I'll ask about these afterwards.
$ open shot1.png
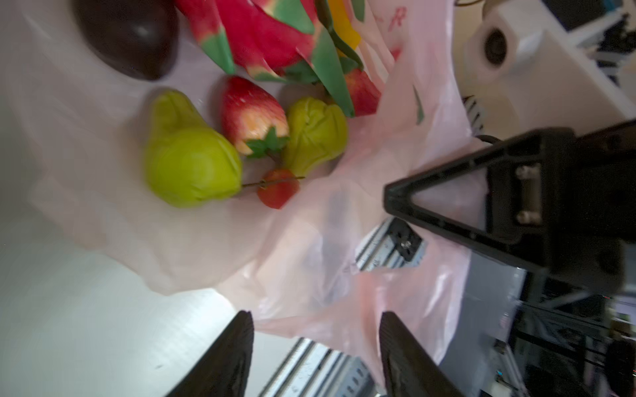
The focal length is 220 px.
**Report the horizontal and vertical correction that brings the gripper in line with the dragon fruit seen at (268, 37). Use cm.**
left: 3.4 cm / up: 11.2 cm

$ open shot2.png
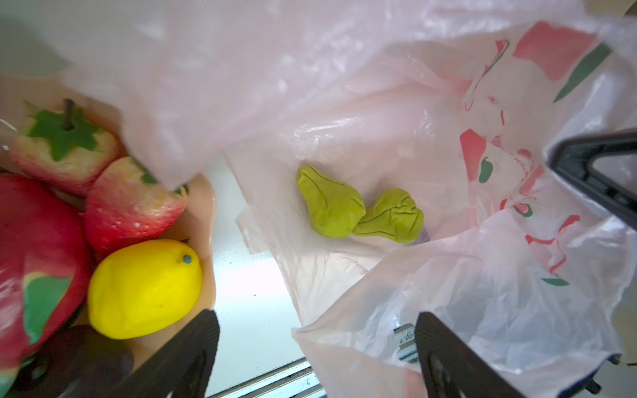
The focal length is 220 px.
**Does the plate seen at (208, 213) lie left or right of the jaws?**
left

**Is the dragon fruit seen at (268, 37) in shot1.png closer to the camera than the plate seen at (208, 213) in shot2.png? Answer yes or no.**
yes

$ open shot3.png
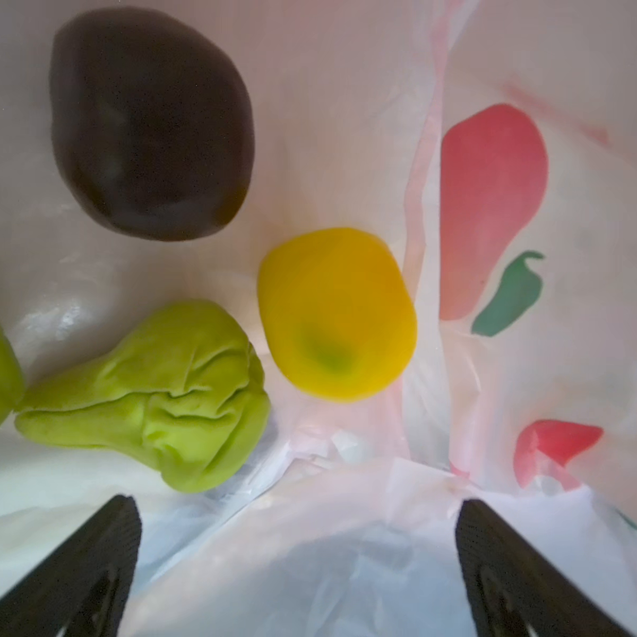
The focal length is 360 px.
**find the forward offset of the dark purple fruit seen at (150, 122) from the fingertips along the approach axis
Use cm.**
3.9 cm

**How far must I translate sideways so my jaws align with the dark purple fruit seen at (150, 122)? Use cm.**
left: 3.8 cm

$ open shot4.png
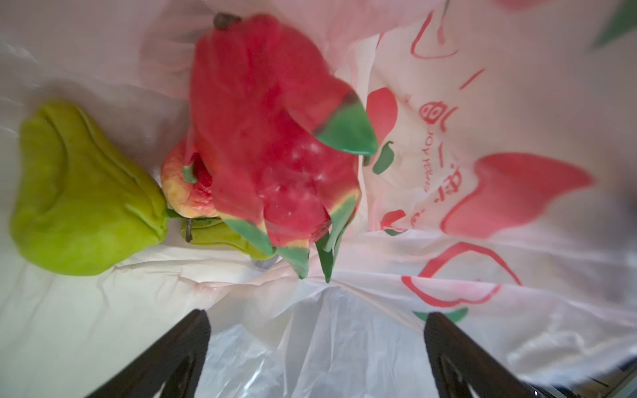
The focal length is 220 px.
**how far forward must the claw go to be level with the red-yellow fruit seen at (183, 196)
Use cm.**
6.8 cm

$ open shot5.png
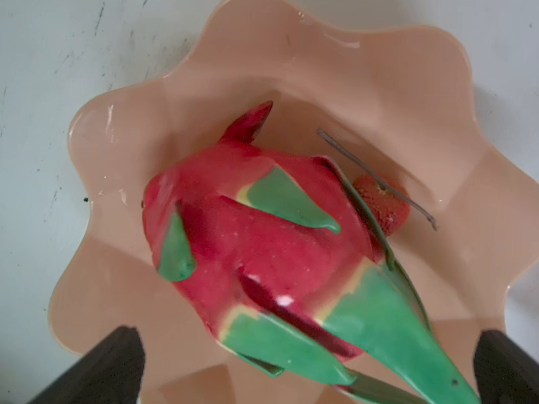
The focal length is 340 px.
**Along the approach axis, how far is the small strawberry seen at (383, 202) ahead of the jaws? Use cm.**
9.8 cm

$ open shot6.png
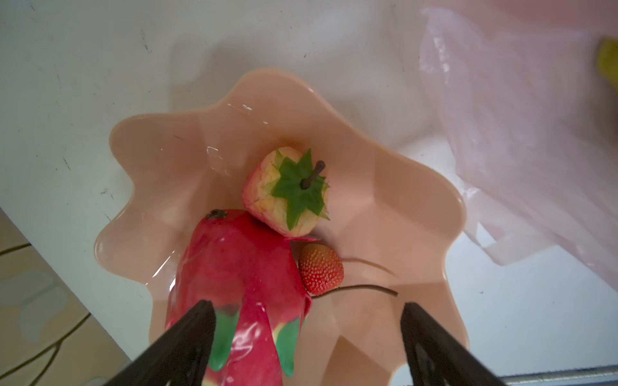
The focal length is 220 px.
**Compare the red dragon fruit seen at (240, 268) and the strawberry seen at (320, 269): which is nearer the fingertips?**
the red dragon fruit

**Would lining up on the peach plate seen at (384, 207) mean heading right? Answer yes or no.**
yes

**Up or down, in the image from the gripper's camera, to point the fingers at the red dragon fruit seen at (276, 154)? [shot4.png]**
up

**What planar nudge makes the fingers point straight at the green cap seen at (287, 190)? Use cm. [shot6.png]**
left: 1.1 cm / up: 3.5 cm

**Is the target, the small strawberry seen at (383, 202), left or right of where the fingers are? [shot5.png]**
right

